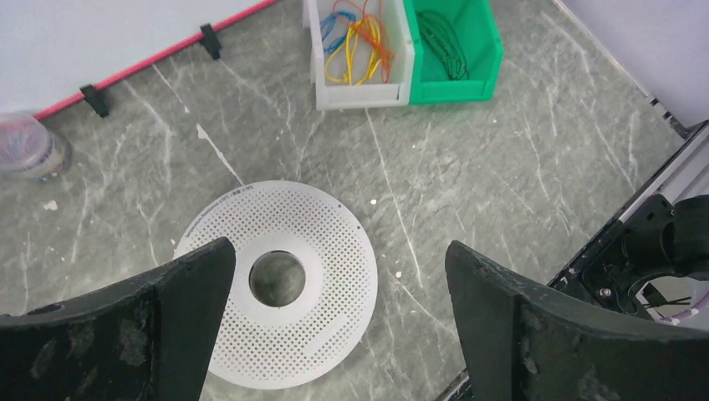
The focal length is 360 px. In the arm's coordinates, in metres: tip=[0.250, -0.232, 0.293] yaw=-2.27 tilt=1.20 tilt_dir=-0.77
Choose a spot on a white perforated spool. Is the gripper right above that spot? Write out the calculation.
White perforated spool: pixel (280, 284)
Going straight down, the gripper lands at: (308, 286)
Offset right in the image: about -0.027 m
Offset up in the image: about 0.003 m
Image right, in the arm's axes = (cos(yaw), sin(yaw)) = (cos(-2.27), sin(-2.27)) = (-0.644, -0.765)
Image up, in the arm's axes = (-sin(yaw), cos(yaw)) = (0.765, -0.644)
Move = offset right * image right + offset up * image up = -0.027 * (-0.644, -0.765) + 0.003 * (0.765, -0.644) = (0.020, 0.019) m
Target = tip + move = (0.250, -0.232) + (0.020, 0.019) = (0.270, -0.213) m
Distance to move = sqrt(0.020^2 + 0.019^2) = 0.028 m
Lined up (within 0.02 m)? 0.028 >= 0.02, so no
